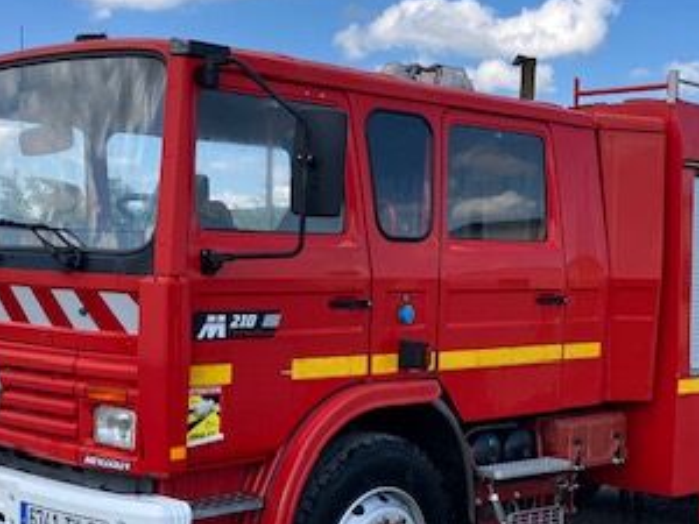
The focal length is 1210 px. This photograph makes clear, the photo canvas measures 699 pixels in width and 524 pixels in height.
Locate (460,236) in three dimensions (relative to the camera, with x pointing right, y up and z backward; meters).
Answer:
(0.50, 0.12, -5.45)

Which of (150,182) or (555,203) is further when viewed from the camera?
(555,203)

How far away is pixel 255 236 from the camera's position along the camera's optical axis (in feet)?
15.2

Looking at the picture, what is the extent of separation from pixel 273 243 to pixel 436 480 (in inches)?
53.2

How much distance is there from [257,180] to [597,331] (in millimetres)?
2243

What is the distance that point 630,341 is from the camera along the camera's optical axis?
624cm

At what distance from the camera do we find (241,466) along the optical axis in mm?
4747

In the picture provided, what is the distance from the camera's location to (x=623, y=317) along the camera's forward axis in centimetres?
621

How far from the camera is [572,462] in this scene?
602 cm

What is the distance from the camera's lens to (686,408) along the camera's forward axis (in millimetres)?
6392

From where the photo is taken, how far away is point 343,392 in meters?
4.94

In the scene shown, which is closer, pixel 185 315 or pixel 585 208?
pixel 185 315

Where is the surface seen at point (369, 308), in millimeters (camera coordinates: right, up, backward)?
(83, -195, -5037)

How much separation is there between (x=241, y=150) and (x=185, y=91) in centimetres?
33

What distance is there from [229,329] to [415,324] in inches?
39.5

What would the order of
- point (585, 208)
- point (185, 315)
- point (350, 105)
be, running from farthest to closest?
point (585, 208), point (350, 105), point (185, 315)

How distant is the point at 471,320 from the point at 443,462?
0.66 meters

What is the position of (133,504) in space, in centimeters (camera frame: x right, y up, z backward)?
(-76, -86, -428)

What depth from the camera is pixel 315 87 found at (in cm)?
496

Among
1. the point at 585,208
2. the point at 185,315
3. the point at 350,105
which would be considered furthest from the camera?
the point at 585,208

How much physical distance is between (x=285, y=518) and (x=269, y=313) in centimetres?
79

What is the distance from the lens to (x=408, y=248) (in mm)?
5224
